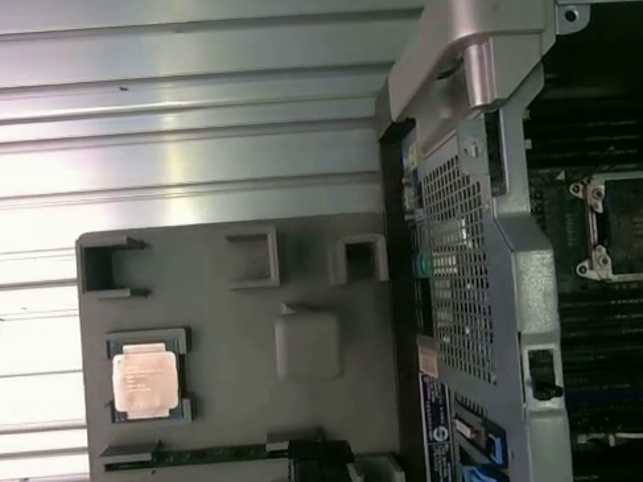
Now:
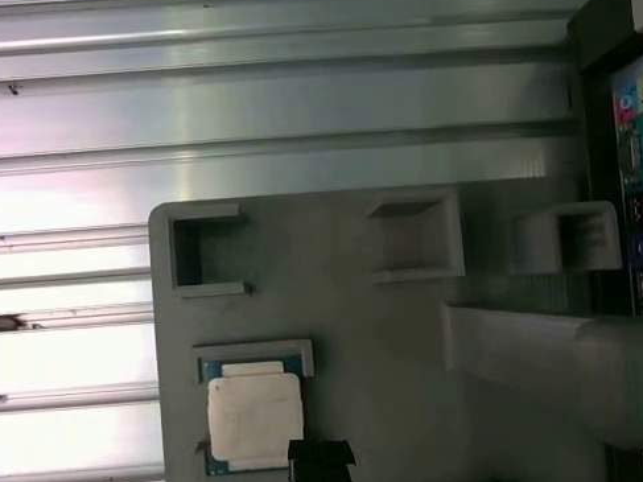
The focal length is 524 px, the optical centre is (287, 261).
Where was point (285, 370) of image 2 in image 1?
[166, 349]
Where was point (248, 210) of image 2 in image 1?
[144, 238]
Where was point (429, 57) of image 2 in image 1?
[279, 126]
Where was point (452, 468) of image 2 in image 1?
[289, 420]
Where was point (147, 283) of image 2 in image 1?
[74, 288]
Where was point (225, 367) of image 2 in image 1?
[125, 347]
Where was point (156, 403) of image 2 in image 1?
[80, 373]
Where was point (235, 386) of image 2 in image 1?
[132, 360]
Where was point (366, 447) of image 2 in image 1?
[228, 404]
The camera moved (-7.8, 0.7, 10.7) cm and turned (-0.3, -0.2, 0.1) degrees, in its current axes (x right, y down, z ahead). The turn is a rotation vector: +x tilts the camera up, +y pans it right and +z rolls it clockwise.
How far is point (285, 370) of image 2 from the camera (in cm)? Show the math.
Same point in image 1: (166, 349)
Lens distortion: small
Corrected for the turn = (166, 349) rotated by (0.3, 0.2, -0.1) degrees = (168, 346)
Disparity in x = 168 - 285 = -117 px
Pixels from centre = 168 - 287 = -119 px
Depth = (focal length * move right - pixels from centre * move ahead) / disparity = (524 * (-7.8) - (-119) * 10.7) / (-117) = (-4087.2 - (-1273.3)) / (-117) = -2813.9 / (-117) = 24.1 cm
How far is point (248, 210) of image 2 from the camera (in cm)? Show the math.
Same point in image 1: (144, 238)
Lens distortion: small
Corrected for the turn = (144, 238) rotated by (0.3, 0.2, -0.1) degrees = (146, 236)
Disparity in x = 146 - 248 = -102 px
Pixels from centre = 146 - 287 = -141 px
Depth = (focal length * move right - pixels from centre * move ahead) / disparity = (524 * (-7.8) - (-141) * 10.7) / (-102) = (-4087.2 - (-1508.7)) / (-102) = -2578.5 / (-102) = 25.3 cm
